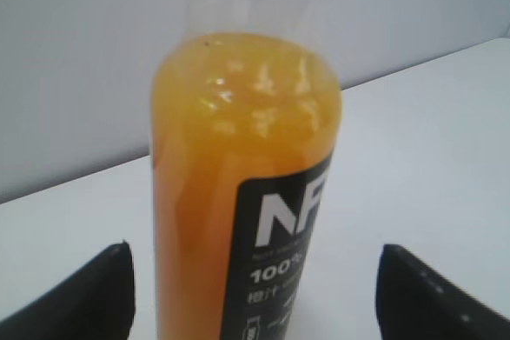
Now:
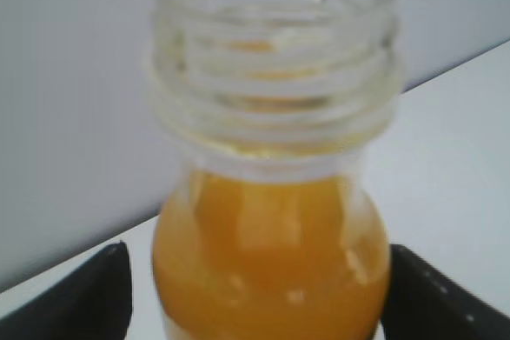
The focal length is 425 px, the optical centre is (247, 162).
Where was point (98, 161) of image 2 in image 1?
[81, 98]
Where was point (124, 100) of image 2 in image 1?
[111, 41]
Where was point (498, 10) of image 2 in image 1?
[443, 22]
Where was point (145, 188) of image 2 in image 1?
[121, 134]
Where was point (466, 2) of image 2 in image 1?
[416, 9]
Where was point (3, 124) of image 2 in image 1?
out of view
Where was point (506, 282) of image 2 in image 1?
[439, 228]
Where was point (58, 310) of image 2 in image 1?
on the gripper
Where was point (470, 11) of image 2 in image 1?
[419, 18]
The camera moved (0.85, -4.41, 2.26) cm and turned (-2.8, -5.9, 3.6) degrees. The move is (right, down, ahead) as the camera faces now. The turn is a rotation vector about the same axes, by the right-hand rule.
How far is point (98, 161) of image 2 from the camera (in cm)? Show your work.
Match in image 1: (81, 98)
Lens distortion: small
Corrected for the turn = (81, 98) rotated by (2.8, 5.9, -3.6) degrees = (124, 88)
Disparity in y = 88 − 161 = -73 px
Pixels from centre = 88 − 162 = -74 px
Depth = (focal length × move down − pixels from centre × move ahead) / disparity = (425 × (-4.41) − (-74) × 2.26) / (-73) = (-1874.25 − (-167.24)) / (-73) = -1707.01 / (-73) = 23.4 cm
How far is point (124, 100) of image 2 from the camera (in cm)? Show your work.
Match in image 1: (111, 41)
Lens distortion: small
Corrected for the turn = (111, 41) rotated by (2.8, 5.9, -3.6) degrees = (148, 29)
Disparity in y = 29 − 100 = -71 px
Pixels from centre = 29 − 162 = -133 px
Depth = (focal length × move down − pixels from centre × move ahead) / disparity = (425 × (-4.41) − (-133) × 2.26) / (-71) = (-1874.25 − (-300.58)) / (-71) = -1573.67 / (-71) = 22.2 cm
